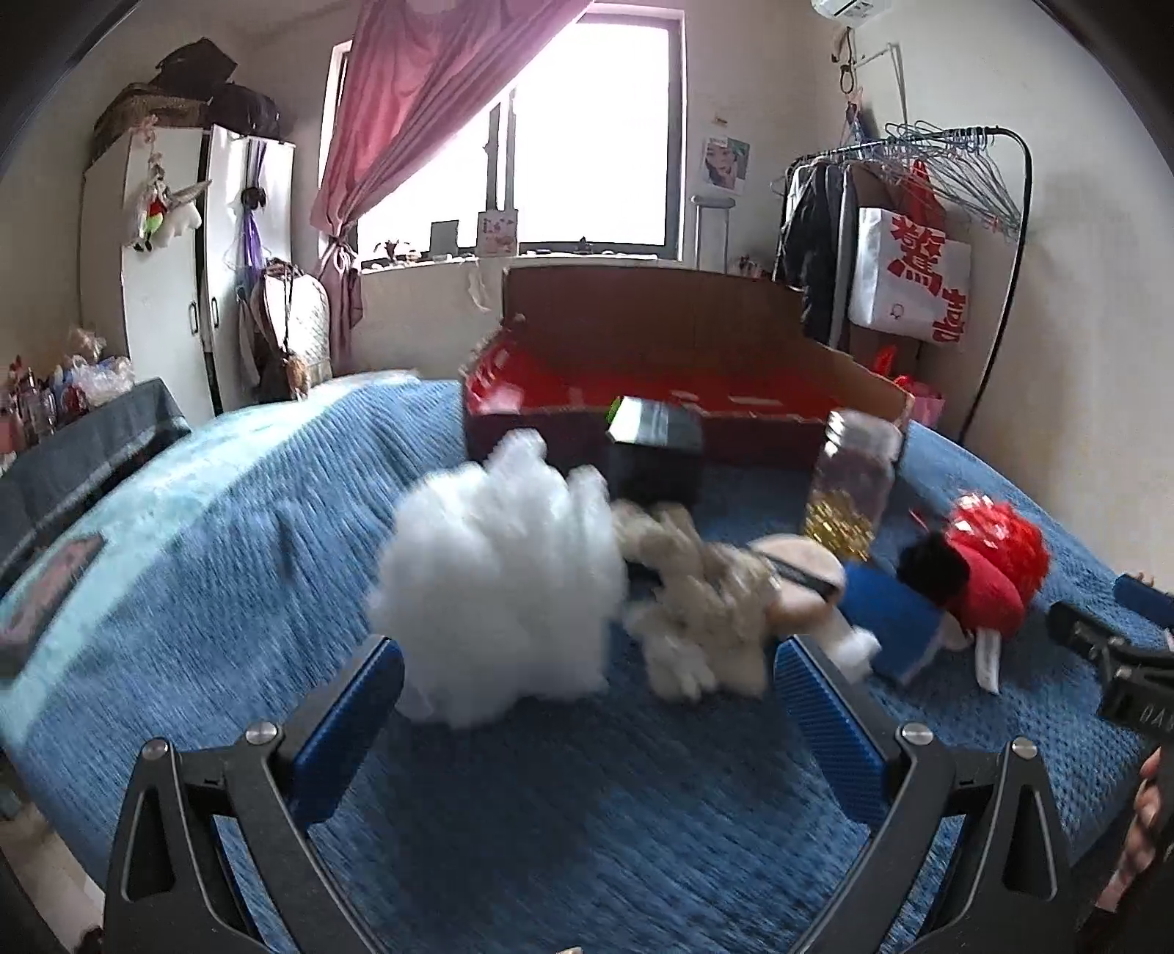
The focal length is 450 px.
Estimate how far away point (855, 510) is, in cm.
21.3
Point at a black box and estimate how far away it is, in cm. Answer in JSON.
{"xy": [654, 448], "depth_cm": 18.6}
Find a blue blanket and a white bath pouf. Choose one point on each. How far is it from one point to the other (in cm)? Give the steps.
Blue blanket: pixel (588, 823), depth ~ 11.0 cm
White bath pouf: pixel (507, 595), depth ~ 12.8 cm
Offset across the image ~ 7.2 cm
Depth offset = 12.8 - 11.0 = 1.8 cm
Total distance = sqrt(offset across the image**2 + depth offset**2) = sqrt(7.2**2 + 1.8**2) = 7.4 cm
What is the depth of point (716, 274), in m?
0.485
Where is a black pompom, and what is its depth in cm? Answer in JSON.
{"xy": [932, 577], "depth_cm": 17.0}
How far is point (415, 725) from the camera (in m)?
0.136
